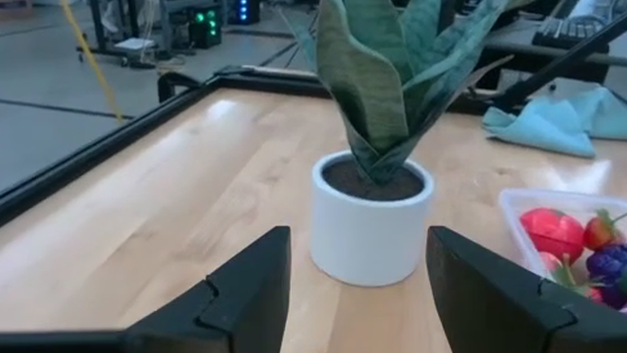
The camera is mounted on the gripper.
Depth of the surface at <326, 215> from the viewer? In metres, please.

0.310 m

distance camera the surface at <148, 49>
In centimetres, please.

365.8 cm

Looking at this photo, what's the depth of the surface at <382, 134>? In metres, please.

0.279 m

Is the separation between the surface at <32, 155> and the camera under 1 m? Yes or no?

No

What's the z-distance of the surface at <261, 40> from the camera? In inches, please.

173.8 in

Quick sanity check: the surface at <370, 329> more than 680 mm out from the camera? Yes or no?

No

